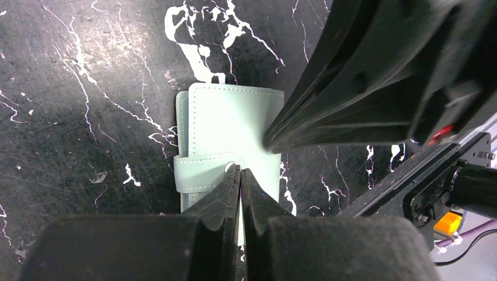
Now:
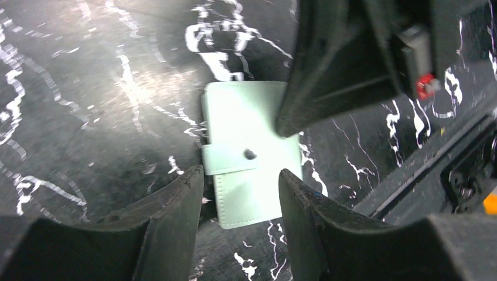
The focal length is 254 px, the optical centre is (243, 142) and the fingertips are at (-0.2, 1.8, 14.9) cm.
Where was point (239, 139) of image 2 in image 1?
[222, 153]
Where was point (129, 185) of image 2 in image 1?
[69, 196]
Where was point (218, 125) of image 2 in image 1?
[200, 136]
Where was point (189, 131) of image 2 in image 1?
[153, 136]
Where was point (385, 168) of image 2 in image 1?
[356, 190]
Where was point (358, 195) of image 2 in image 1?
[326, 215]
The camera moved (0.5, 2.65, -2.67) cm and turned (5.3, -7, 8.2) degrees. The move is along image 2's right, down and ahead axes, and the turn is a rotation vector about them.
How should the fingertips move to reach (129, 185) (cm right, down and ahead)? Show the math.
Same point in image 1: (69, 196)
Lens distortion: small
With the camera's turn undone = (69, 196) rotated by (-5.3, 7, -8.2) degrees = (118, 238)
Parallax in y = 238 - 185 = 53 px
Pixels from centre = 238 - 142 = 96 px
Depth = (focal length × move down - pixels from centre × move ahead) / parallax = (254 × 2.65 - 96 × (-2.67)) / 53 = (673.1 - (-256.32)) / 53 = 929.42 / 53 = 17.5 cm
Right of the camera ≈ -8.0 cm
Down from the camera ≈ 3.0 cm
Offset = (right, down, depth) - fingertips = (-8.0, 3.0, 17.5) - (-0.2, 1.8, 14.9) = (-7.8, 1.2, 2.6) cm
If I closed now, would that point be between the fingertips? no
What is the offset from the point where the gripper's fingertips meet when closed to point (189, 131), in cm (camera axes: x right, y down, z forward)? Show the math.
Same point in image 1: (153, 136)
Lens distortion: small
With the camera's turn undone = (153, 136) rotated by (-5.3, 7, -8.2) degrees = (188, 170)
Parallax in y = 170 - 131 = 39 px
Pixels from centre = 170 - 142 = 28 px
Depth = (focal length × move down - pixels from centre × move ahead) / parallax = (254 × 2.65 - 28 × (-2.67)) / 39 = (673.1 - (-74.76)) / 39 = 747.86 / 39 = 19.2 cm
Right of the camera = (x - centre x) × depth / focal length = (189 - 243) × 19.2 / 254 = -4.1 cm
Down from the camera = (y - centre y) × depth / focal length = (131 - 142) × 19.2 / 254 = -0.8 cm
Offset = (right, down, depth) - fingertips = (-4.1, -0.8, 19.2) - (-0.2, 1.8, 14.9) = (-3.9, -2.6, 4.3) cm
If I closed now, would that point be between the fingertips? no
